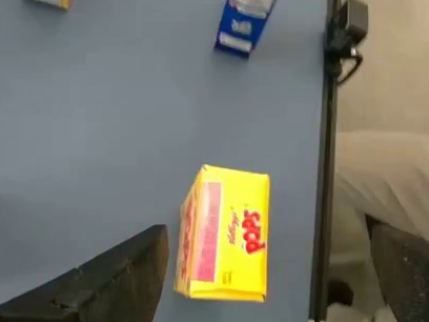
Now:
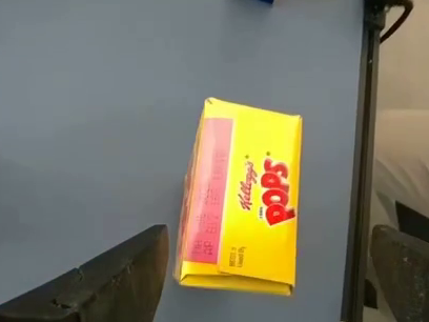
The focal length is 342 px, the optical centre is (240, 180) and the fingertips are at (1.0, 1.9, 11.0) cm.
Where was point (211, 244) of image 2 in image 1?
[210, 270]
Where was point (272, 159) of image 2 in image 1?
[249, 209]
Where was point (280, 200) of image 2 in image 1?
[255, 237]
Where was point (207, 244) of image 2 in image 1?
[207, 270]
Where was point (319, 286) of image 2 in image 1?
[290, 291]
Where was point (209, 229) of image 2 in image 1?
[208, 260]
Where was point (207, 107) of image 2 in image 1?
[203, 173]
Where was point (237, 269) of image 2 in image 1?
[227, 286]
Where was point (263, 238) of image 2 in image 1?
[244, 263]
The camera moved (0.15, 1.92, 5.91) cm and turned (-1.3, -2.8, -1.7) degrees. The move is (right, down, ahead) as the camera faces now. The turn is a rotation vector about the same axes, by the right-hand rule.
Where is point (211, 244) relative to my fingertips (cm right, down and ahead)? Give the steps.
Same point in image 1: (210, 270)
Lens distortion: small
With the camera's turn undone = (210, 270) rotated by (1.3, 2.8, 1.7) degrees = (224, 261)
Shift in y = 261 − 244 = 17 px
Pixels from centre = 261 − 180 = 81 px
Depth = (focal length × move down − pixels from centre × move ahead) / shift = (342 × 1.92 − 81 × 5.91) / 17 = (656.64 − 478.71) / 17 = 177.93 / 17 = 10.5 cm
Right of the camera = (x − centre x) × depth / focal length = (211 − 240) × 10.5 / 342 = -0.9 cm
Down from the camera = (y − centre y) × depth / focal length = (244 − 180) × 10.5 / 342 = 2.0 cm
From the fingertips = (right, down, depth) − fingertips = (-0.9, 2.0, 10.5) − (1.0, 1.9, 11.0) = (-1.9, 0.1, -0.5) cm
Would the fingertips close on that exact spot? yes
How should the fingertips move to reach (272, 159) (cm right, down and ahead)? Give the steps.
Same point in image 1: (249, 209)
Lens distortion: small
With the camera's turn undone = (249, 209) rotated by (1.3, 2.8, 1.7) degrees = (265, 202)
Shift in y = 202 − 159 = 43 px
Pixels from centre = 202 − 180 = 22 px
Depth = (focal length × move down − pixels from centre × move ahead) / shift = (342 × 1.92 − 22 × 5.91) / 43 = (656.64 − 130.02) / 43 = 526.62 / 43 = 12.2 cm
Right of the camera = (x − centre x) × depth / focal length = (272 − 240) × 12.2 / 342 = 1.1 cm
Down from the camera = (y − centre y) × depth / focal length = (159 − 180) × 12.2 / 342 = -0.7 cm
From the fingertips = (right, down, depth) − fingertips = (1.1, -0.7, 12.2) − (1.0, 1.9, 11.0) = (0.1, -2.6, 1.2) cm
Would the fingertips close on that exact spot? no
